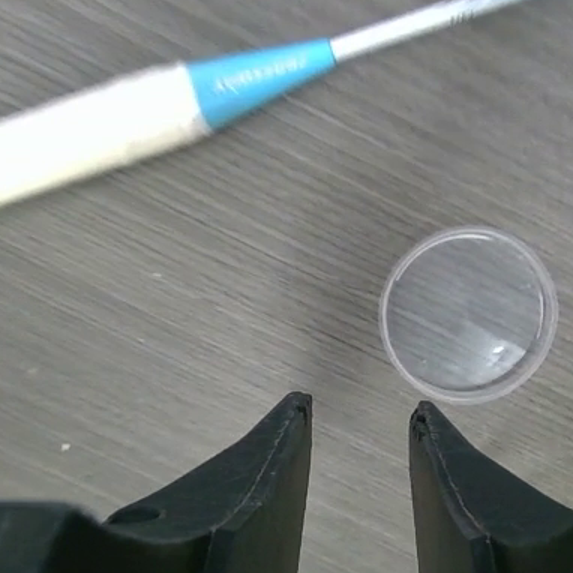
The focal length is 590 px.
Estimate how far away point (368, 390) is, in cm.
22.9
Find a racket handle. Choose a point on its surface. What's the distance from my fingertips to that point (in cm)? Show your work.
Where the fingertips would meet: pixel (357, 411), depth ≈ 14.9 cm
Racket handle: pixel (123, 122), depth ≈ 19.4 cm
Ahead = object depth - fingertip depth = 19.4 - 14.9 = 4.5 cm
Right of the fingertips ≈ -7.9 cm
Down from the fingertips ≈ -9.1 cm
Straight-line distance = sqrt(ahead^2 + right^2 + down^2) = sqrt(4.5^2 + (-7.9)^2 + (-9.1)^2) = 12.9 cm
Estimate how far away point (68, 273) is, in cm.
22.1
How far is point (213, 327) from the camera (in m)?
0.225
